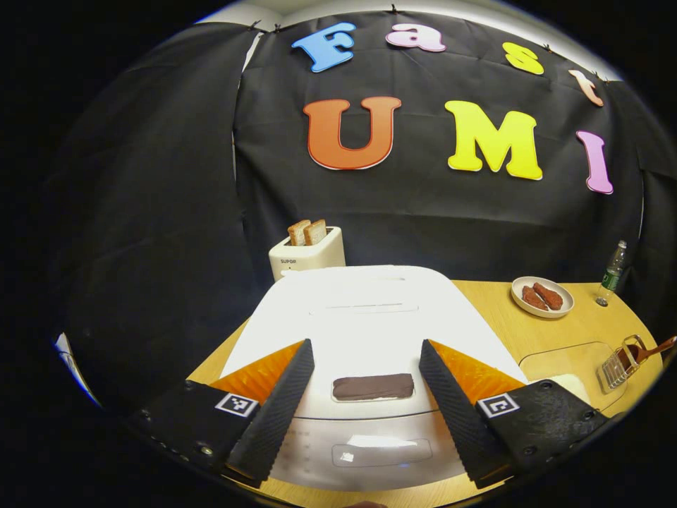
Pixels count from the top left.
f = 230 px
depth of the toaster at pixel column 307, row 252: 17.2 in
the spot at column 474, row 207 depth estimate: 22.6 in
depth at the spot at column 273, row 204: 28.6 in
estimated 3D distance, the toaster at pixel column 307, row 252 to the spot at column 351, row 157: 14.9 in
